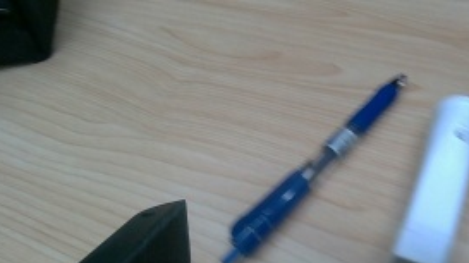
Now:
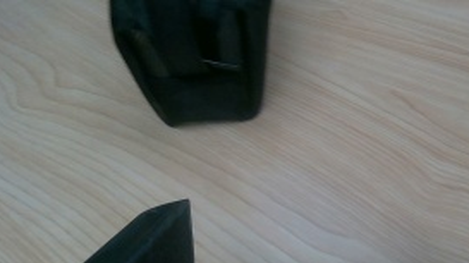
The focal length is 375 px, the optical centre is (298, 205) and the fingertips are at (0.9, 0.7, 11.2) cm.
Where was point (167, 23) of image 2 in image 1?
out of view
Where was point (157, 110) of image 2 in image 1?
out of view
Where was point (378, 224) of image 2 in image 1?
[129, 111]
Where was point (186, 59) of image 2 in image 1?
out of view
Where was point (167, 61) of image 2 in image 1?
out of view
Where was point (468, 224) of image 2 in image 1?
[193, 101]
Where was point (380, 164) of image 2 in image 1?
[140, 75]
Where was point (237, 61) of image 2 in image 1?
[7, 4]
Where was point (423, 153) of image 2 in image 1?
[173, 64]
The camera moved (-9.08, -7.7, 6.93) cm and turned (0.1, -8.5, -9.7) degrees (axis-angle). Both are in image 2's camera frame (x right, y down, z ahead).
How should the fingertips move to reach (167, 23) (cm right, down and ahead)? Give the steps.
Match in image 1: out of view, so can't triangulate
Depth by eye ~ 15.9 cm
Right of the camera = (x - centre x) * depth / focal length = (167 - 298) * 15.9 / 375 = -5.6 cm
Down from the camera = (y - centre y) * depth / focal length = (23 - 205) * 15.9 / 375 = -7.7 cm
From the fingertips = (right, down, depth) - fingertips = (-5.6, -7.7, 15.9) - (0.9, 0.7, 11.2) = (-6.5, -8.4, 4.7) cm
Between the fingers? no
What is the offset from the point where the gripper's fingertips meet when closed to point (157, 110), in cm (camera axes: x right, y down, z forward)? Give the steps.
Match in image 1: out of view, so can't triangulate
Depth by eye ~ 20.1 cm
Right of the camera = (x - centre x) * depth / focal length = (157 - 298) * 20.1 / 375 = -7.6 cm
Down from the camera = (y - centre y) * depth / focal length = (110 - 205) * 20.1 / 375 = -5.1 cm
From the fingertips = (right, down, depth) - fingertips = (-7.6, -5.1, 20.1) - (0.9, 0.7, 11.2) = (-8.5, -5.8, 8.9) cm
Between the fingers? no
